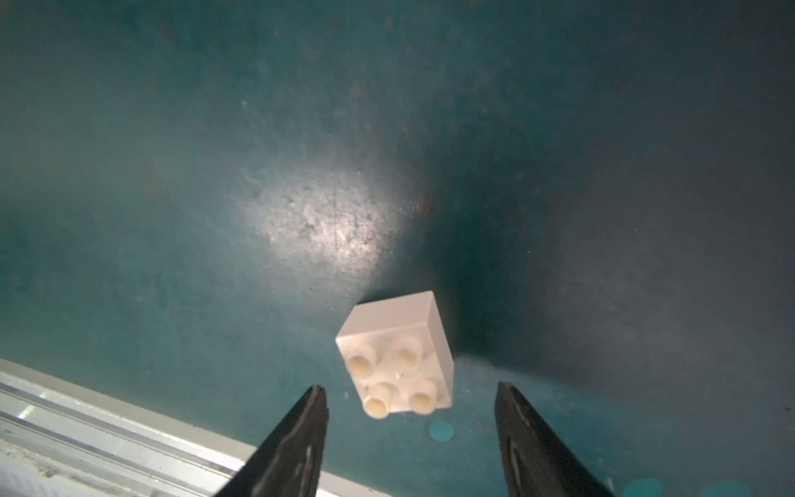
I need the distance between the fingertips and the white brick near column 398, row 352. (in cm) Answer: The gap is 2.0 centimeters.
